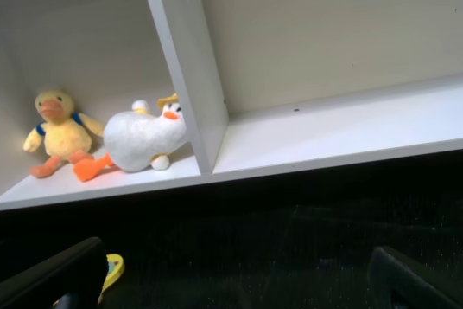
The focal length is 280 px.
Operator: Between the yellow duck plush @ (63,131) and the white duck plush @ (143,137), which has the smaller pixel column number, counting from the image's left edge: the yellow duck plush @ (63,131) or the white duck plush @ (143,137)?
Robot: The yellow duck plush
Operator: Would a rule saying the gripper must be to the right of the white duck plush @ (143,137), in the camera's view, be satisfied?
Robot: Yes
